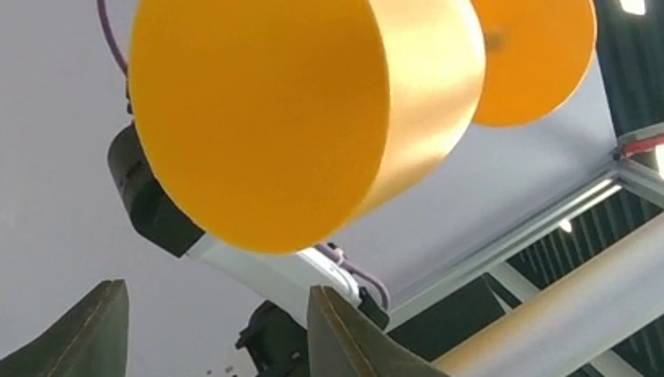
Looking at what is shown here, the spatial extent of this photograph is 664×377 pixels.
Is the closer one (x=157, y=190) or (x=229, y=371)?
(x=157, y=190)

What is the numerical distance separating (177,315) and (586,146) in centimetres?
65.7

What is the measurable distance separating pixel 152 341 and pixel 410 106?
87.0 cm

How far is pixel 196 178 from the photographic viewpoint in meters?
0.184

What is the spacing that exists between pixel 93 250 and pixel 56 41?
273 mm

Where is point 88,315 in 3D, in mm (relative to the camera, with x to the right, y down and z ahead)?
(-42, 22, 116)

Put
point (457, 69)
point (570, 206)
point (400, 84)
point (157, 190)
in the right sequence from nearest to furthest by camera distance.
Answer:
point (400, 84)
point (457, 69)
point (157, 190)
point (570, 206)

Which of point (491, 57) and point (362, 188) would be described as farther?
point (491, 57)

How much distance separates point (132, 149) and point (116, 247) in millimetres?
484

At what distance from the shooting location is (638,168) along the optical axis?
111.5 cm

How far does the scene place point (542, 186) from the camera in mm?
1111

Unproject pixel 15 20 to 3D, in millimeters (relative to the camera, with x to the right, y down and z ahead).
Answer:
(-354, -189, 745)

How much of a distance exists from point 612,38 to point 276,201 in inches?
135.16

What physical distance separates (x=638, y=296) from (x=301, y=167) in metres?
0.099

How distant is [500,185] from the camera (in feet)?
3.542

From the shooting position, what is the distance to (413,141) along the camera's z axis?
175 mm

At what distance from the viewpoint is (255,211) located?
0.179 meters

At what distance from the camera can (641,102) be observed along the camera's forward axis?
11.104ft

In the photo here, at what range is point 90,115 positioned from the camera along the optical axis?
2.677ft

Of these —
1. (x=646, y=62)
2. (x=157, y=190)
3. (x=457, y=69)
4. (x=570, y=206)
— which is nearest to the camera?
(x=457, y=69)

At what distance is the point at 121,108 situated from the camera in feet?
2.711

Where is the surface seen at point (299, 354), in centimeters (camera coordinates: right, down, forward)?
(-3.1, 14.6, 61.3)

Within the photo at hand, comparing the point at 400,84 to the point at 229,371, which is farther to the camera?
the point at 229,371
